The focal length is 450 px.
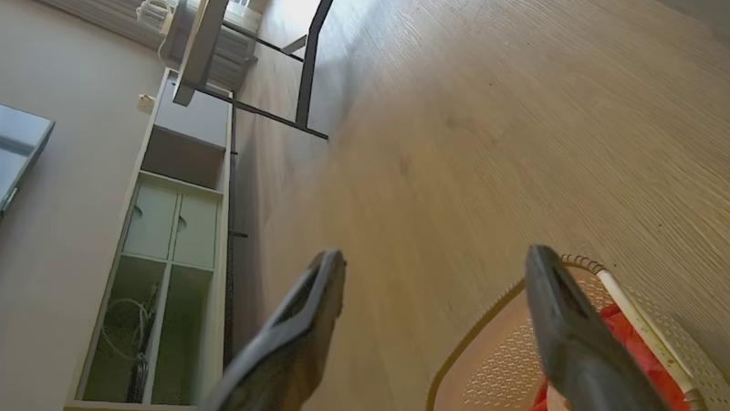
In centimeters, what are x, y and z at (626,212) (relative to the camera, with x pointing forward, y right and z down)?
(51.7, 32.2, 0.9)

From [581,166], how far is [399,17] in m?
0.865

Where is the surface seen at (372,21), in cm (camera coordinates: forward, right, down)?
(145.7, 2.7, -60.3)

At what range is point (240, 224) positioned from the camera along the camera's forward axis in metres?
2.327

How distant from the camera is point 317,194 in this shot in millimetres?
1505

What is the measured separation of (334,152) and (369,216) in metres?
0.385

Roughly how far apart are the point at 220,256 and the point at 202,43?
774 millimetres

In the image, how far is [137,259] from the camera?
1570 mm

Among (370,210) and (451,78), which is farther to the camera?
(370,210)

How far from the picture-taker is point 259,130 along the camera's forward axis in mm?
2500

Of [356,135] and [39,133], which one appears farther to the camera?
[39,133]

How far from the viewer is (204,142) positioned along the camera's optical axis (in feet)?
7.111

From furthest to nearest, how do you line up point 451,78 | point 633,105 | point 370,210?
point 370,210 > point 451,78 > point 633,105

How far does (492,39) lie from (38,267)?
5.771 feet

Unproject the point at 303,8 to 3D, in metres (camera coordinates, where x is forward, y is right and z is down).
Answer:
(2.357, -0.316, -1.024)

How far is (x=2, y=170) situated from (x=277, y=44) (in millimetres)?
1429

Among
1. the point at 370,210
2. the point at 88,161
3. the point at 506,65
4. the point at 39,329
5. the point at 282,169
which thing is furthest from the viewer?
the point at 88,161

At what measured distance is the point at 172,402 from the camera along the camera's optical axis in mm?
1592

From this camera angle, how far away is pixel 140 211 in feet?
5.617

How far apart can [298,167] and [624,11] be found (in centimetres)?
131.1

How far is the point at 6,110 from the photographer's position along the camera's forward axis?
216.7 centimetres

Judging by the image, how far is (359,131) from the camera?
132.9 cm

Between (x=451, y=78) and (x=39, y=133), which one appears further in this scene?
(x=39, y=133)
